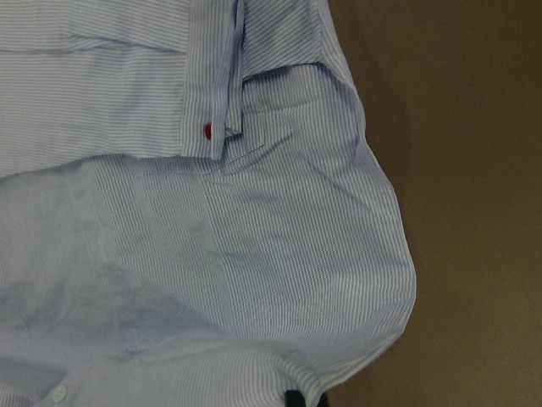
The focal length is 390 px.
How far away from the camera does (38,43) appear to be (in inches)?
12.51

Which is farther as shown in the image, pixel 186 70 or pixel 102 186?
pixel 102 186

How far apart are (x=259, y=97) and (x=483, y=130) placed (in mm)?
148

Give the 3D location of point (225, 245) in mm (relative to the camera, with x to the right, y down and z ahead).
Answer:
(-38, 35, 318)

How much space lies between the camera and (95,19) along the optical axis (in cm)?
30.0

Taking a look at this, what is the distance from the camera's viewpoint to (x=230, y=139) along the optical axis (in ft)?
0.96

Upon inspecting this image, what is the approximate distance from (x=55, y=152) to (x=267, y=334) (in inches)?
9.55

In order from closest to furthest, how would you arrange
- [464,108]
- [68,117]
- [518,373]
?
1. [464,108]
2. [518,373]
3. [68,117]

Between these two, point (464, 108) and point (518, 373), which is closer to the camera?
point (464, 108)

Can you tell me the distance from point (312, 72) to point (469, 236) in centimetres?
15.3

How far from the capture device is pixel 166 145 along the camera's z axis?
0.31 m

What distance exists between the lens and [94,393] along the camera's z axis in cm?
25.2

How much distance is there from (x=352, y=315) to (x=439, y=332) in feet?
0.21

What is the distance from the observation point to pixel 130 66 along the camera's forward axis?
0.30 m

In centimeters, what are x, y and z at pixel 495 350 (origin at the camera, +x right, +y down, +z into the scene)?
(16.0, 10.6, 28.0)

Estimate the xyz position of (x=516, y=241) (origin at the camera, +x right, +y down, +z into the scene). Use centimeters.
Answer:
(16.0, 2.6, 25.6)

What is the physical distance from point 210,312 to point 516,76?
28.2cm

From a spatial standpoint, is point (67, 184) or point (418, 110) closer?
point (418, 110)

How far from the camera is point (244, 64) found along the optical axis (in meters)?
0.28

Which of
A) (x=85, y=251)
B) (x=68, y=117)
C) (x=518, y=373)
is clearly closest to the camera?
(x=518, y=373)

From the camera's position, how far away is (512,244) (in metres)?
0.26

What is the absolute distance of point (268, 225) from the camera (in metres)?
0.30

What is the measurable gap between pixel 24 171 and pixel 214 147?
198 millimetres
